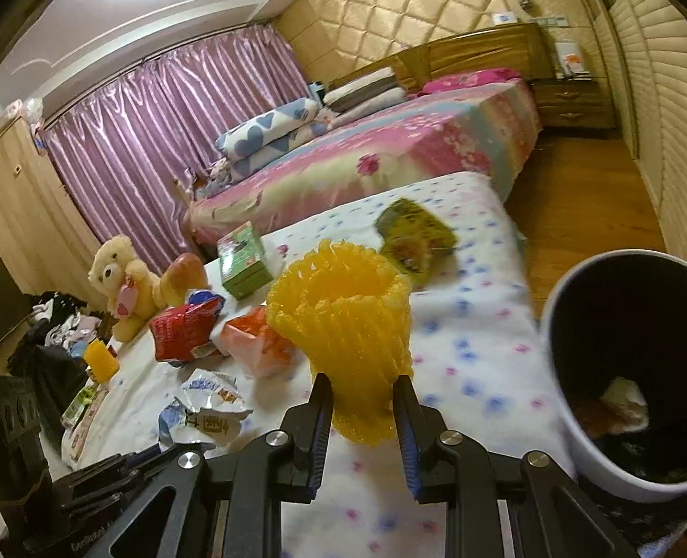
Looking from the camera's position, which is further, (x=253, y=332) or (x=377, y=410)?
(x=253, y=332)

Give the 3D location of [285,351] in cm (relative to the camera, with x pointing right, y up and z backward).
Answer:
(-4.5, -5.5, -21.9)

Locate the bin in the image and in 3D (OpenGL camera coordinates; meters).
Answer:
(588,449), at (0.120, -0.081, -0.089)

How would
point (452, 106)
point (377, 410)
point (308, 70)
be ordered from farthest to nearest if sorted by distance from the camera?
point (308, 70), point (452, 106), point (377, 410)

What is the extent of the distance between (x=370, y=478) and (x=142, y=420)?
0.959 ft

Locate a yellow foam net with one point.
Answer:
(342, 322)

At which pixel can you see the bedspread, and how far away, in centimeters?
(468, 322), 17.5 centimeters

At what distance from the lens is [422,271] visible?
231mm

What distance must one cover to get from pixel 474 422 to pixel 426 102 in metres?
1.505

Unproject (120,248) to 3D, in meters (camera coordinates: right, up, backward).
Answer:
(-0.469, 0.076, -0.491)

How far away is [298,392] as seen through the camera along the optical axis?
196 mm

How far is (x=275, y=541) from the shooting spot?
40 millimetres

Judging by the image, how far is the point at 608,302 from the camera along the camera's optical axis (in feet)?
0.580

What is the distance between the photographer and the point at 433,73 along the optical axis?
216.5cm

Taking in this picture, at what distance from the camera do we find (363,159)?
2.299 feet

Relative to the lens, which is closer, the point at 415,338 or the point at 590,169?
the point at 415,338

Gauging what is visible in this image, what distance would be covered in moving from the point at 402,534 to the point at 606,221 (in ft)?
4.215

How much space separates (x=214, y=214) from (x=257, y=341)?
1.455 meters

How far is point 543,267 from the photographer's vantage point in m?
0.811

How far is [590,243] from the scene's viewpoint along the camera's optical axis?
778 mm
